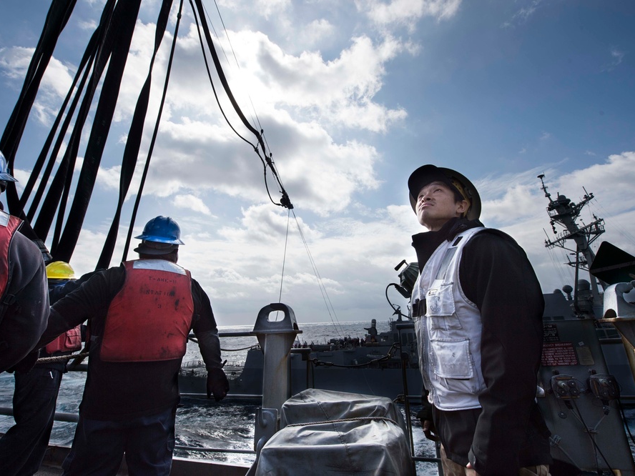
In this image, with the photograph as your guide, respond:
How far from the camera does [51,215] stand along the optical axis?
3.38 m

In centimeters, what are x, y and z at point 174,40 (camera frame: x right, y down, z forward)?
(-161, -224, 360)

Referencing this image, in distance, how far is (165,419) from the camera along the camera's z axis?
7.30 feet

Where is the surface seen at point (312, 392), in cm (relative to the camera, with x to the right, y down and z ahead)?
(-4, 130, 266)

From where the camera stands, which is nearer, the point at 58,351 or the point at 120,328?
the point at 120,328

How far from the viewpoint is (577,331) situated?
2556 mm

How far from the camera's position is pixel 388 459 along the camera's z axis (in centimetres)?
162

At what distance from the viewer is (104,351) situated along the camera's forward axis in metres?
2.16

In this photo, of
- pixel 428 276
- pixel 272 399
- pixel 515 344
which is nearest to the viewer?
pixel 515 344

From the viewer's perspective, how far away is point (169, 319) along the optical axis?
237 cm

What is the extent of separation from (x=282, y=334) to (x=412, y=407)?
81.3 ft

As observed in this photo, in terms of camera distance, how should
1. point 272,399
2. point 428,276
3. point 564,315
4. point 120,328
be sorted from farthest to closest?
point 564,315, point 272,399, point 120,328, point 428,276

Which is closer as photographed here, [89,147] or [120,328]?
[120,328]

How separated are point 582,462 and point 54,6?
592 cm

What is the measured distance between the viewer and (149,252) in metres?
2.66

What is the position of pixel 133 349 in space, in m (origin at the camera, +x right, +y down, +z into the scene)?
(-1.27, 0.77, 2.19)

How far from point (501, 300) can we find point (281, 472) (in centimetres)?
144

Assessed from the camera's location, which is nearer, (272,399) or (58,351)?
(272,399)

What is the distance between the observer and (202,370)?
106 ft

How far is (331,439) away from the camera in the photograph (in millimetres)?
1830

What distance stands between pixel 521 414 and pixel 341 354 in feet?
80.0

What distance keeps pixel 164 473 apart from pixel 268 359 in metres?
1.07

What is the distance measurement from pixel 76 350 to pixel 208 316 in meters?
2.23
